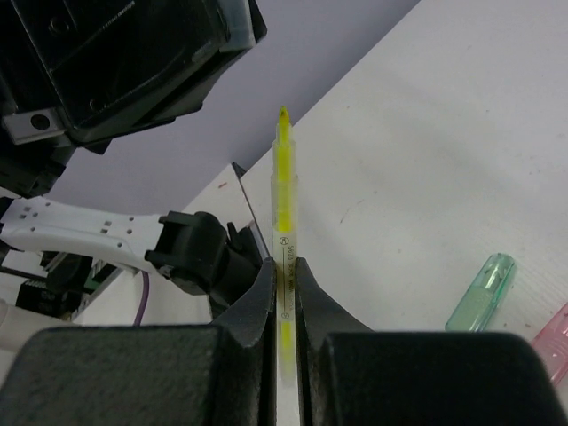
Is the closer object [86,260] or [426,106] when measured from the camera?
[426,106]

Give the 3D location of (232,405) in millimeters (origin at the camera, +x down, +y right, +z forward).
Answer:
(25, -8, 47)

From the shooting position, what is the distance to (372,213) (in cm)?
42.6

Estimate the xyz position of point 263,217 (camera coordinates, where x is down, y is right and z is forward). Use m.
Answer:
(-0.001, -0.045, 0.565)

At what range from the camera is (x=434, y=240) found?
358mm

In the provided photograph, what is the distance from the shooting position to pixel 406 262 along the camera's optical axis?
365mm

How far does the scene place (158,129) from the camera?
62.1cm

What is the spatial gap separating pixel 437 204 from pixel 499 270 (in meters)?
0.10

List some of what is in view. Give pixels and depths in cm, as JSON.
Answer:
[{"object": "mint marker", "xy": [478, 293], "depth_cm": 29.5}]

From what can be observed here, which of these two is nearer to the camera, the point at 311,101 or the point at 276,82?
the point at 276,82

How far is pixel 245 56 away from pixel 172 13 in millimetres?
550

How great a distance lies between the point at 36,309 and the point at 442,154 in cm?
293.5

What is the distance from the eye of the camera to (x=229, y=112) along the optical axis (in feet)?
2.10

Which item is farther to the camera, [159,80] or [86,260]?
[86,260]

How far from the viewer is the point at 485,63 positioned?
427mm

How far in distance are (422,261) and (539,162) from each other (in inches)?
5.64

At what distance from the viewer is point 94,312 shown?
0.78m

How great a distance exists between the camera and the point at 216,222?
424mm
